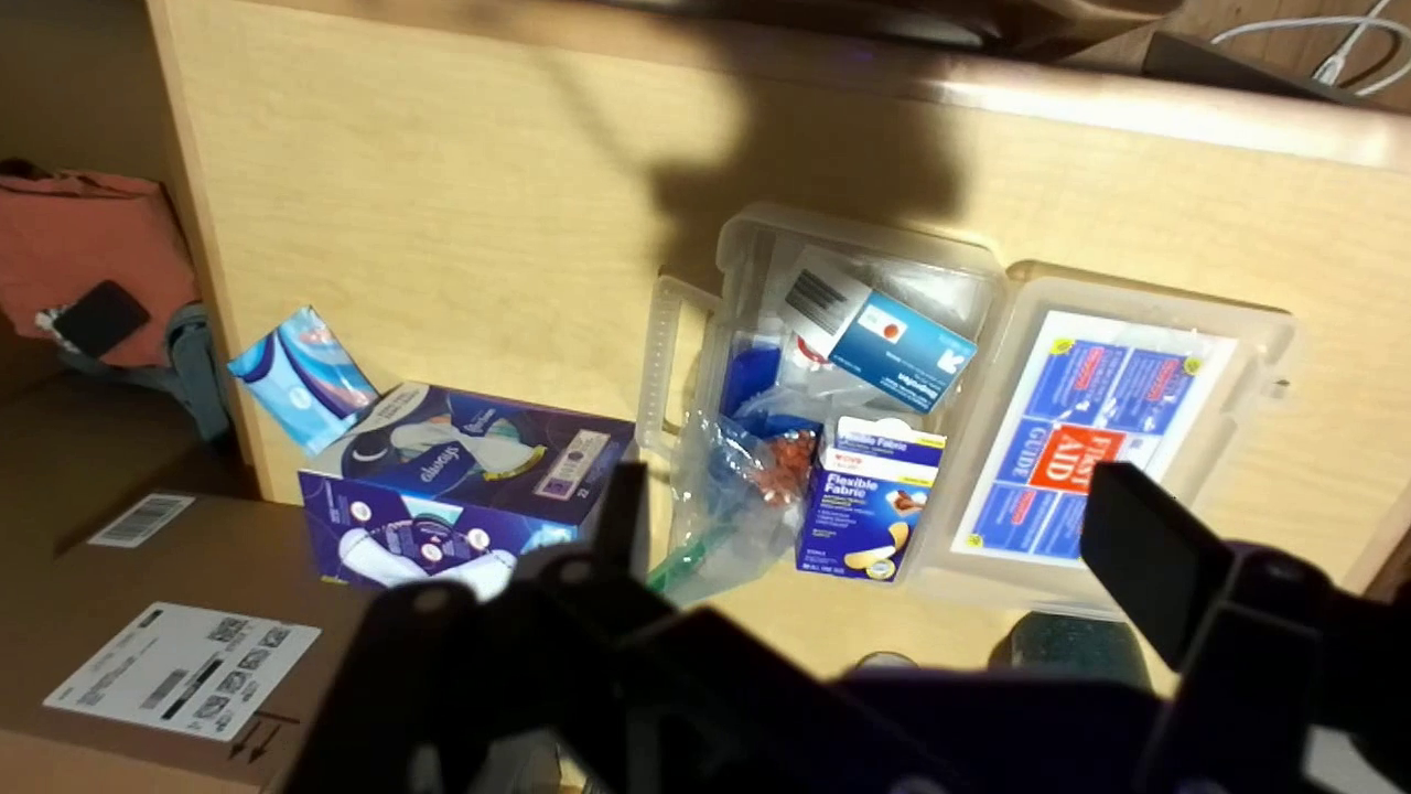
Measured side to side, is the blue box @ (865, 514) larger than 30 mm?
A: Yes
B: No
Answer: A
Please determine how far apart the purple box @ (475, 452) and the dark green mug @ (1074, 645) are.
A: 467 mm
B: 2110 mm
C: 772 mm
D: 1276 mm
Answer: A
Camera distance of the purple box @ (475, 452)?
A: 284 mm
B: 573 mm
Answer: B
